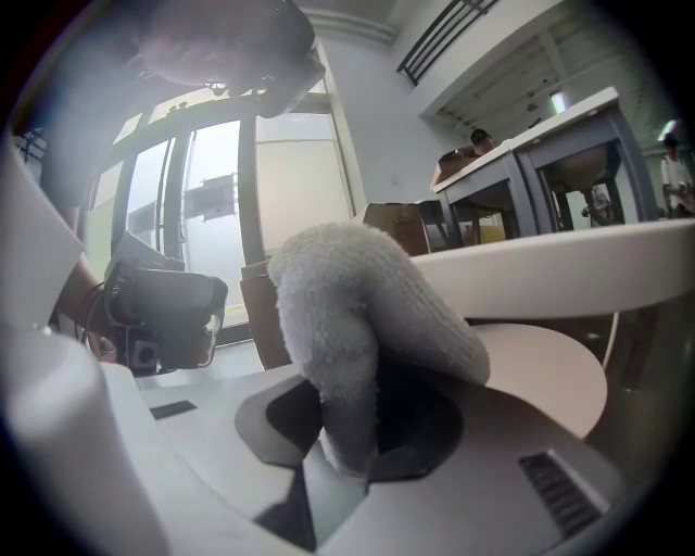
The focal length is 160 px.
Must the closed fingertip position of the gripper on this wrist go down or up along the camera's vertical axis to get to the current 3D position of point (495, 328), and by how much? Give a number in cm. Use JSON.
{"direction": "down", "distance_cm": 10.0}

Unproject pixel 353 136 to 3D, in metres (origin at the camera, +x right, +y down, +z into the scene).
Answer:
(0.020, -1.365, 1.280)

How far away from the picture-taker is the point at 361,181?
4.287ft

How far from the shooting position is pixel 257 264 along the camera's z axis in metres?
0.511

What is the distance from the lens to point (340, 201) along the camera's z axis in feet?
5.199

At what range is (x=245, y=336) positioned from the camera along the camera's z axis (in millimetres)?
1239

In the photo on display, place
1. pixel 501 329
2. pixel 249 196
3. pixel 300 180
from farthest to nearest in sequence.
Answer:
pixel 300 180 > pixel 249 196 > pixel 501 329

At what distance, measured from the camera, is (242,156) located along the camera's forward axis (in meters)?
1.207

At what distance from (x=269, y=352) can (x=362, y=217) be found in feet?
1.787

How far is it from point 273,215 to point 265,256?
39.2 cm

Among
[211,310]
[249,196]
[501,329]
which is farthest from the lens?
[249,196]

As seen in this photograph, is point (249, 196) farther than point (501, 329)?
Yes

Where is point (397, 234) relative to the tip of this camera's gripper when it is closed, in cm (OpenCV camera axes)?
(18.8, -22.7, 50.6)

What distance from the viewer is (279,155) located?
1.375m

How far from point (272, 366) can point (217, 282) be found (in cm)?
43.6

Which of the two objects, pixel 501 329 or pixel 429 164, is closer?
pixel 501 329

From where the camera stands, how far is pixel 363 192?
131.8 cm

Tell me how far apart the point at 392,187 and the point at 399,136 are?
75.6cm

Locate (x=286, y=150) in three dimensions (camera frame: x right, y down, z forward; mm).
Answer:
(-685, -1348, 1396)

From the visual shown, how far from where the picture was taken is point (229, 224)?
3.984 feet

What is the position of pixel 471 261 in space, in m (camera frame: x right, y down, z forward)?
(0.432, -0.063, 0.510)

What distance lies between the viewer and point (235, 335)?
121.0cm

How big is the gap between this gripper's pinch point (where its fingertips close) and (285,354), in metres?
0.428

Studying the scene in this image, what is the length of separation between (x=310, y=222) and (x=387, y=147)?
111.7cm

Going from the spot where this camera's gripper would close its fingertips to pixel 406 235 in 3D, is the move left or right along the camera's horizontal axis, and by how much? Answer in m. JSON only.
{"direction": "right", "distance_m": 0.229}

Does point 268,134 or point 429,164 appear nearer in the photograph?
point 268,134

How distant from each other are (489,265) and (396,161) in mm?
1495
